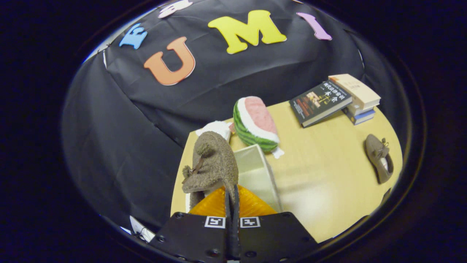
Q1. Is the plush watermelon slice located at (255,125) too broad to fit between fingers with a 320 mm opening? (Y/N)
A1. N.

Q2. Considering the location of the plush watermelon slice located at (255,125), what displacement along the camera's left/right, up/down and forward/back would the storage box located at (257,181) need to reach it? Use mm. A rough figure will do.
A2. Left: 4 mm, then up: 202 mm, then forward: 34 mm.

